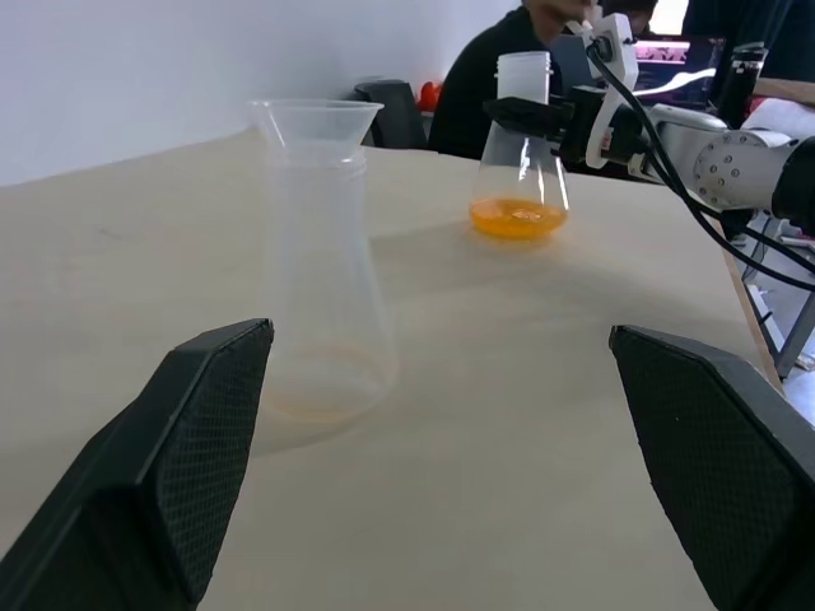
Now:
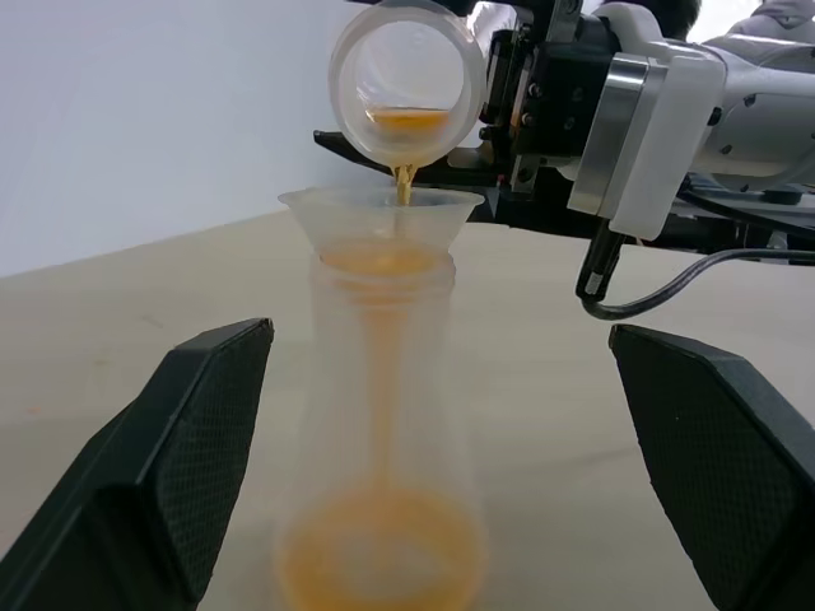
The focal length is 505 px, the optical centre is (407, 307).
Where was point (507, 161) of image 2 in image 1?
moved
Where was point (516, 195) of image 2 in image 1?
moved
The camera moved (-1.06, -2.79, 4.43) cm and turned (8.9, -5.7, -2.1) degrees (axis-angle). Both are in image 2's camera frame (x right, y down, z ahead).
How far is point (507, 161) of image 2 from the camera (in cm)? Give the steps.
In image 1: it moved, so can't triangulate
Depth by eye ≈ 19.5 cm
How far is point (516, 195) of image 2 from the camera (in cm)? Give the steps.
In image 1: it moved, so can't triangulate
Depth by eye ≈ 19.3 cm
